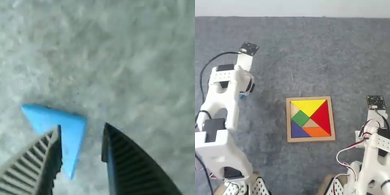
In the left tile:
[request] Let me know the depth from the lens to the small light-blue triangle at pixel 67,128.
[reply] 128 mm
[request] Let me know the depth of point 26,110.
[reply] 130 mm
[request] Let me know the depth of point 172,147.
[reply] 133 mm
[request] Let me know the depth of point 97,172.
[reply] 137 mm
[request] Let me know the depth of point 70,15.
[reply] 120 mm
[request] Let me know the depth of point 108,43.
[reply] 121 mm
